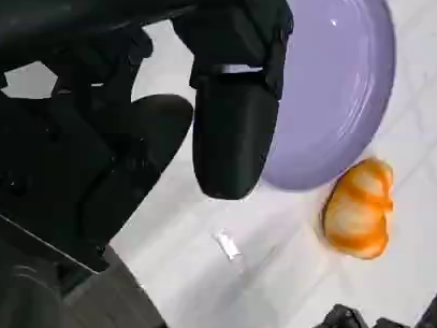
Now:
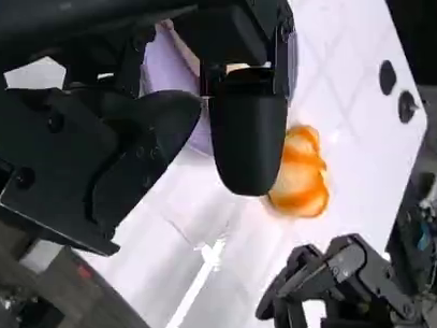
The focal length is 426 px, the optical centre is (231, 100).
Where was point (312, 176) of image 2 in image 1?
[376, 218]
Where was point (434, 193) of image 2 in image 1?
out of view
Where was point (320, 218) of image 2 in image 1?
[373, 261]
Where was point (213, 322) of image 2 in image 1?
out of view
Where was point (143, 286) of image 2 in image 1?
[175, 297]
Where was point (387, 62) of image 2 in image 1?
out of view
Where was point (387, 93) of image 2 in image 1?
out of view
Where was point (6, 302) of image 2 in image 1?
hidden
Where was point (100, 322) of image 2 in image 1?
hidden
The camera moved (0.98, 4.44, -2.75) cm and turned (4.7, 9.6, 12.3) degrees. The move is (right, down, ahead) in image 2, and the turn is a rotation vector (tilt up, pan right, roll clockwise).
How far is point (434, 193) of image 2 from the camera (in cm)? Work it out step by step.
Same point in image 1: out of view, so can't triangulate
Depth ≈ 201.8 cm
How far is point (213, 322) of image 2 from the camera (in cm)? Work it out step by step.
Same point in image 1: out of view, so can't triangulate
Depth ≈ 39.1 cm
